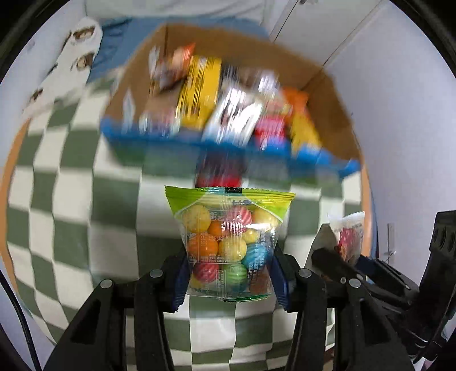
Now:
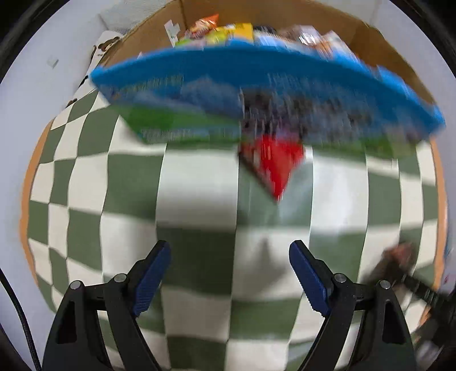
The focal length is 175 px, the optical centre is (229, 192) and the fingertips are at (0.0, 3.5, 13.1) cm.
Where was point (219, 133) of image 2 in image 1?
[184, 166]
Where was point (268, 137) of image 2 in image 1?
[218, 176]
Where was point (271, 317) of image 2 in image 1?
[220, 299]
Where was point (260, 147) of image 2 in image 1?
[212, 183]
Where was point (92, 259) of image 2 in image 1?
[79, 262]
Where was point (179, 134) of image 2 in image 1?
[153, 163]
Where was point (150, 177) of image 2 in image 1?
[129, 194]
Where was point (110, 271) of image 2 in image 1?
[97, 271]
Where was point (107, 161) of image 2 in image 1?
[90, 177]
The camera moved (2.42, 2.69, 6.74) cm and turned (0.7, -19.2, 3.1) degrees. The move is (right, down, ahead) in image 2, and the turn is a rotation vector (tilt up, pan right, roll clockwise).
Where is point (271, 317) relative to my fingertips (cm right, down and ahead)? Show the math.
In image 1: (220, 299)
Lens distortion: too large to triangulate
Depth ≈ 14.9 cm
Right of the camera ≈ 4.4 cm
Down from the camera ≈ 13.3 cm
From the fingertips = (right, down, depth) − fingertips = (4.4, 13.3, 14.9) − (0.0, 3.5, 13.1) = (4.4, 9.8, 1.8) cm
If I closed now, would that point be between the fingertips? no
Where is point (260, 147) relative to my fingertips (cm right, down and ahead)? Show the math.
In image 1: (212, 183)
Lens distortion: too large to triangulate
Depth ≈ 15.4 cm
Right of the camera ≈ 2.8 cm
Down from the camera ≈ -4.1 cm
From the fingertips = (right, down, depth) − fingertips = (2.8, -4.1, 15.4) − (0.0, 3.5, 13.1) = (2.8, -7.6, 2.3) cm
If I closed now, would that point be between the fingertips? no
